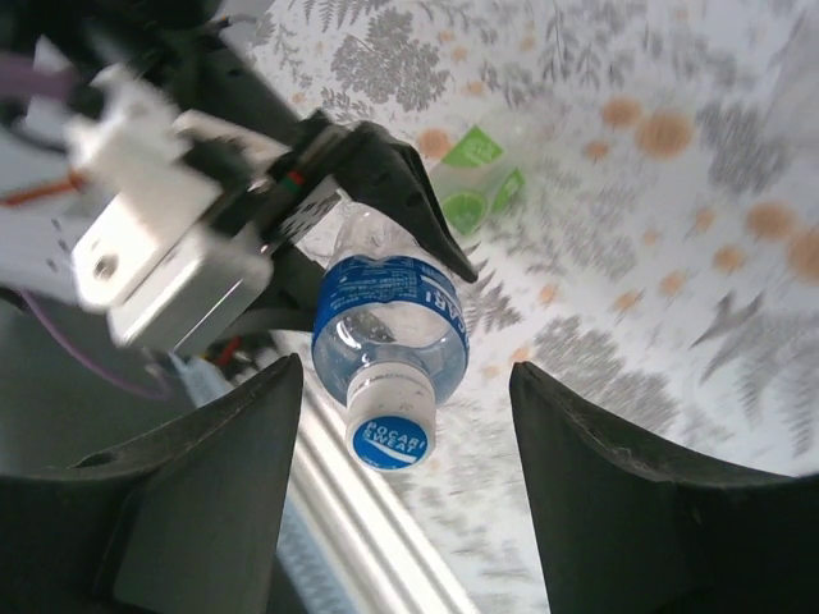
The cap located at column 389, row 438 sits 1.0 inches from the gripper's fingertips.
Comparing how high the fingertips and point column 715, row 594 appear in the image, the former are higher.
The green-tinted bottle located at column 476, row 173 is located 11.7 inches from the end effector's fingertips.
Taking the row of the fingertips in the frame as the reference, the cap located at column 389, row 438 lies below it.
